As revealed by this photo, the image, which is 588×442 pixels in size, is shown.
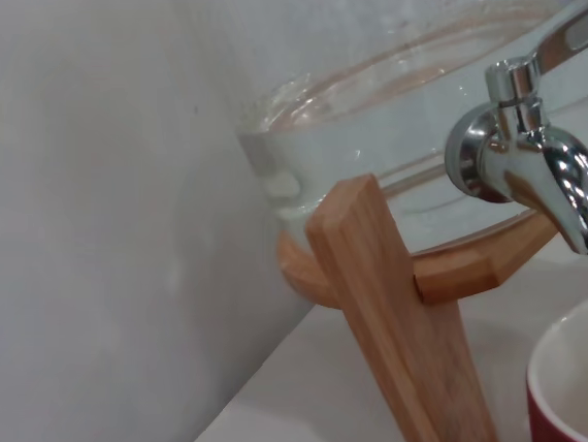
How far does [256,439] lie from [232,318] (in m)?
0.088

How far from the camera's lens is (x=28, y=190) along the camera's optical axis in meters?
0.313

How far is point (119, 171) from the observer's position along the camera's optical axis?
0.353 m

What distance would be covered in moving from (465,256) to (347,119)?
63 millimetres

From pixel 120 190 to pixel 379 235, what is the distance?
0.635ft

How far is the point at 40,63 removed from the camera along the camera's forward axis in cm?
32.2

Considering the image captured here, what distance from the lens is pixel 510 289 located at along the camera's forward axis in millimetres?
373

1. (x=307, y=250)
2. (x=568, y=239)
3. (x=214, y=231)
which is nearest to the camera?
(x=568, y=239)

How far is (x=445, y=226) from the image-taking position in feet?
0.766

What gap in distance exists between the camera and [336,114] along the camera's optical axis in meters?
0.226

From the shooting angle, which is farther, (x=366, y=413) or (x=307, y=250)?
(x=366, y=413)

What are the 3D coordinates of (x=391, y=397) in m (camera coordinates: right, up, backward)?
(0.033, -0.060, -0.215)

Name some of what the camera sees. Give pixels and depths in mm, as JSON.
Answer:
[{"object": "faucet", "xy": [536, 165], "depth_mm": 181}, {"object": "stand", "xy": [392, 310], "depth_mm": 208}]

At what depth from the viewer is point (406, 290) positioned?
0.714 ft

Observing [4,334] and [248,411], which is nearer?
[4,334]

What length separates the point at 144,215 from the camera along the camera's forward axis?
0.365 metres

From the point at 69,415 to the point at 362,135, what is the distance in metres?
0.216

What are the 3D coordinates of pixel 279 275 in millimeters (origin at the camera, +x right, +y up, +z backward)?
(-11, -39, -446)
